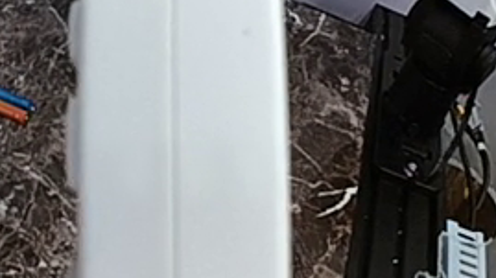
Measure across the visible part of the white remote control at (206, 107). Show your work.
True size ≈ 2.0 cm
Edges: (70, 109), (285, 106)
Size in the image = √((285 - 70)² + (109 - 106)²) = 215 px
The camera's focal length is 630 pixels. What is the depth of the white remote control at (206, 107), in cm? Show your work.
Distance = focal length × true size / size in the image = 630 × 2.0 / 215 = 5.9 cm
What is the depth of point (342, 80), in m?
0.631
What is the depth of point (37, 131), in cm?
47.8
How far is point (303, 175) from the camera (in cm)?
51.0
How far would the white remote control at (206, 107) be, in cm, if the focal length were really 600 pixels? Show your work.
Distance = focal length × true size / size in the image = 600 × 2.0 / 215 = 5.6 cm
